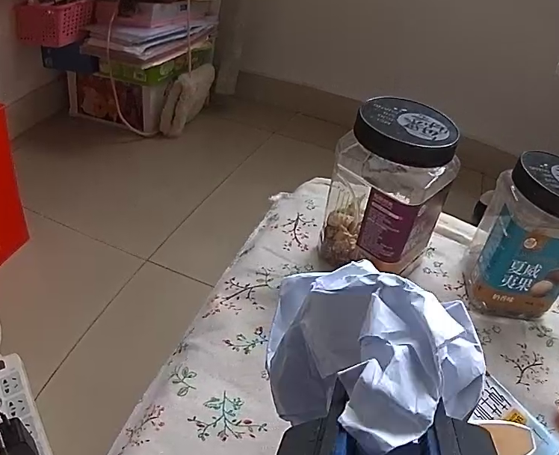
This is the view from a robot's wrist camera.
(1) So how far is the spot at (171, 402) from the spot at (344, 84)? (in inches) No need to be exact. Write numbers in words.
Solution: forty-five inches
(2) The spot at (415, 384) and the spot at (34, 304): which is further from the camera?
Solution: the spot at (34, 304)
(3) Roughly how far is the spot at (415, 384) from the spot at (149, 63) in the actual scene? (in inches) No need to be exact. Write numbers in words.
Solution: forty-two inches
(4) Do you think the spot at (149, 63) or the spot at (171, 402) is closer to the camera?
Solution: the spot at (171, 402)
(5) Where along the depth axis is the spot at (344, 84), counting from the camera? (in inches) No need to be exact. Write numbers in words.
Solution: fifty-one inches
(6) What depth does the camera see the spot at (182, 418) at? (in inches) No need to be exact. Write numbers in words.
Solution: thirteen inches
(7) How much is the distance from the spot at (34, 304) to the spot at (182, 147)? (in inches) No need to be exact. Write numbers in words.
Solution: twenty-three inches
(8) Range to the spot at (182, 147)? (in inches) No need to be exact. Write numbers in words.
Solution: forty-six inches
